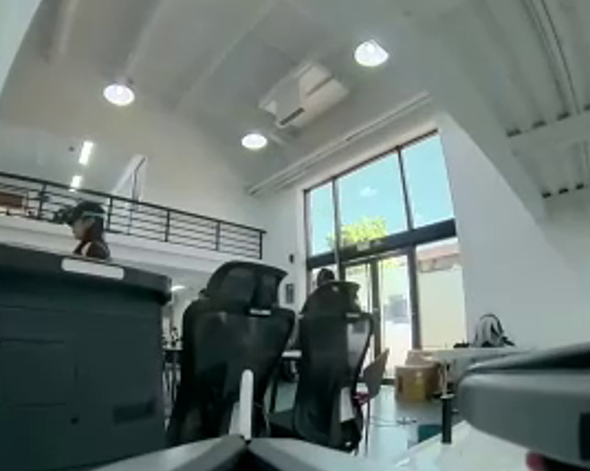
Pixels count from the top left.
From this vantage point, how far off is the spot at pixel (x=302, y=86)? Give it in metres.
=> 5.58 m
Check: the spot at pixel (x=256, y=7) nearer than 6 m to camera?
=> yes
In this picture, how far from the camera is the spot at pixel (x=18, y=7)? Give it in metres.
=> 0.40 m
